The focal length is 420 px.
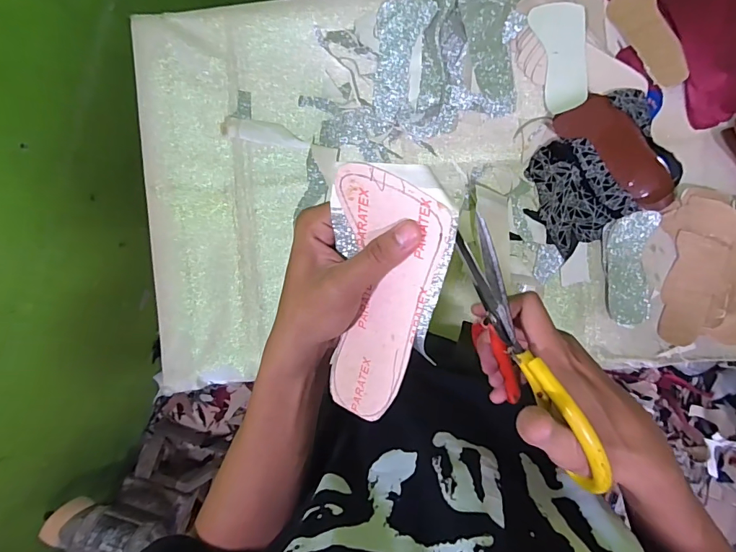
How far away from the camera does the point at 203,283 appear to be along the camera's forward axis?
0.72 meters

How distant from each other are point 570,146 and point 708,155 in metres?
0.21

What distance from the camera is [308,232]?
27.9 cm

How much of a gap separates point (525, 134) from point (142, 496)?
1.27m

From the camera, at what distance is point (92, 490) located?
1.36 metres

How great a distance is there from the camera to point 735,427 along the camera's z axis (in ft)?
4.21

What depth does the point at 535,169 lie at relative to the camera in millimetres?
637

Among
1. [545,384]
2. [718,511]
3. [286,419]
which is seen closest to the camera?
[545,384]

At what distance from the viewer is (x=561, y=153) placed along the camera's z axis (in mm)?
620

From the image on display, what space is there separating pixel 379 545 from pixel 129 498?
115.3cm

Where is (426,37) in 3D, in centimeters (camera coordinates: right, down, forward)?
(8.7, -35.3, 62.5)

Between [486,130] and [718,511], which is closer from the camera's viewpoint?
[486,130]

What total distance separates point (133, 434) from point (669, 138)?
5.488 feet

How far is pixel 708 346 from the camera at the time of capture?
0.62 meters

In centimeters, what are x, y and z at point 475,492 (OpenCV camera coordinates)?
(7.1, 14.1, 27.2)

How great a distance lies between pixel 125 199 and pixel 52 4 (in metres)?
0.41

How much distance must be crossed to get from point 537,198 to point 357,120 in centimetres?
30.7

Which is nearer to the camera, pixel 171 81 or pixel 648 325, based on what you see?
pixel 648 325

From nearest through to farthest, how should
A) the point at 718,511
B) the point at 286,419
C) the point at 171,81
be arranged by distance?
1. the point at 286,419
2. the point at 171,81
3. the point at 718,511

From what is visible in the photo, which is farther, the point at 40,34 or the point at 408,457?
the point at 40,34

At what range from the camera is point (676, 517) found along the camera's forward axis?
0.27 meters

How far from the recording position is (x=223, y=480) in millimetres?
346

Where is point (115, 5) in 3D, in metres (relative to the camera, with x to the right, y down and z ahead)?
(-0.489, -0.528, 0.855)
